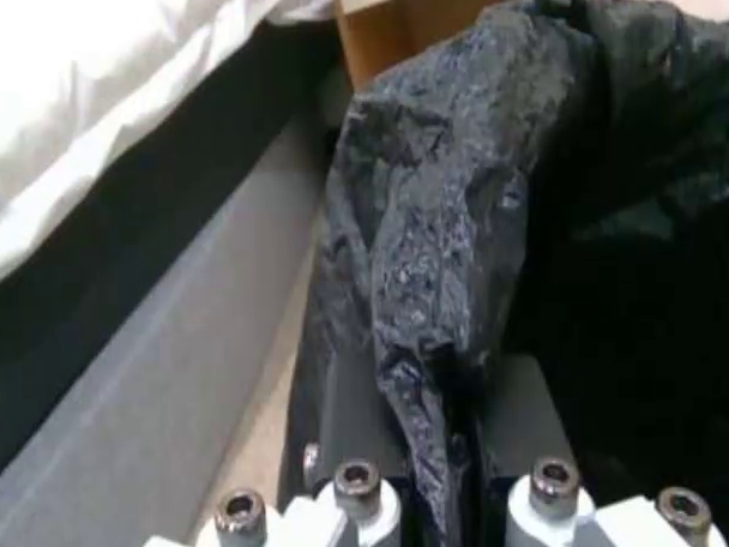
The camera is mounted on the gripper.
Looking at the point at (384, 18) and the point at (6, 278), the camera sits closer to the point at (6, 278).
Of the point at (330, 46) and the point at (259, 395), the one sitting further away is the point at (330, 46).
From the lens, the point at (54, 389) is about 53.3 centimeters away.
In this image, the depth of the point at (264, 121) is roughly 89.9 centimeters.
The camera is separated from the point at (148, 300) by 64.6 centimeters.
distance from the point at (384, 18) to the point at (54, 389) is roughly 72.7 centimeters
